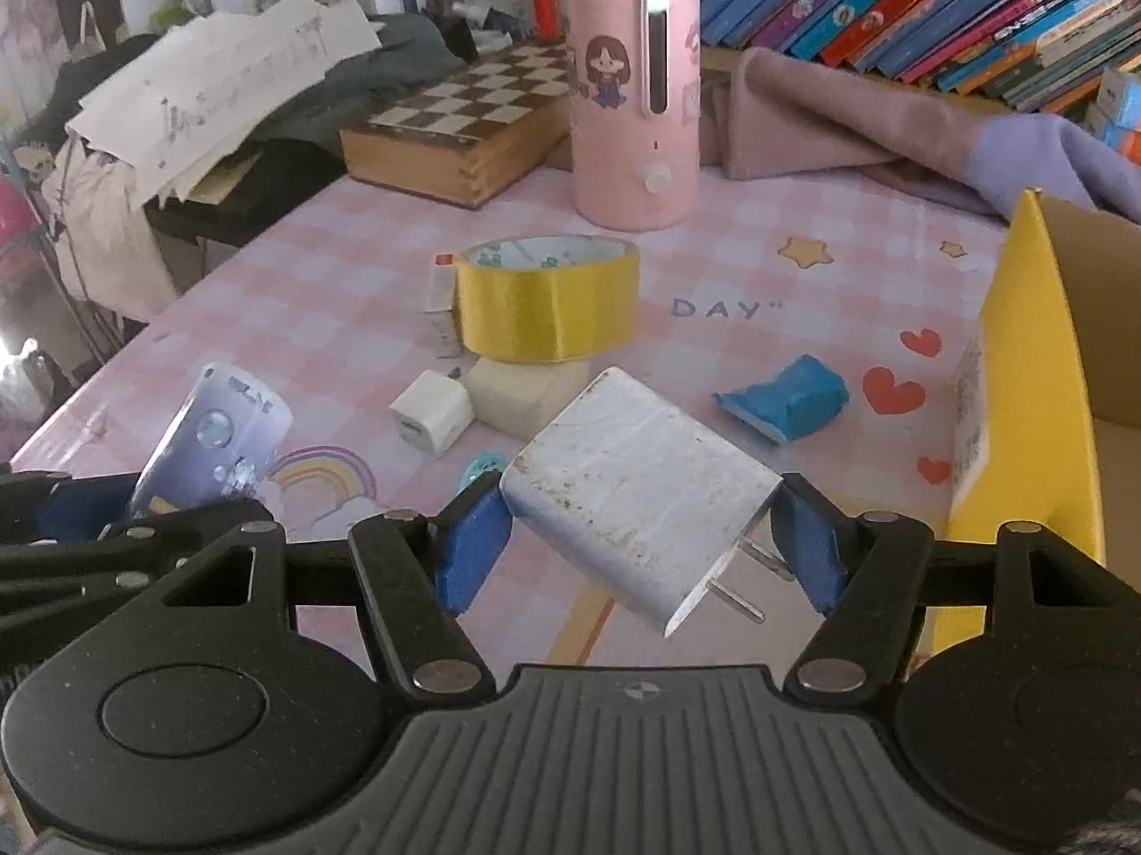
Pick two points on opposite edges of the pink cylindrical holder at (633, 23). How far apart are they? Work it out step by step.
Real span ~ 7.7 cm
Edge pixels: (570, 99), (698, 99)
Apparent span = 698 - 570 = 128 px
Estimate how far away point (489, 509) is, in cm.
11.6
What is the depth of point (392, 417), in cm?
30.1
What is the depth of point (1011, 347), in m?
0.222
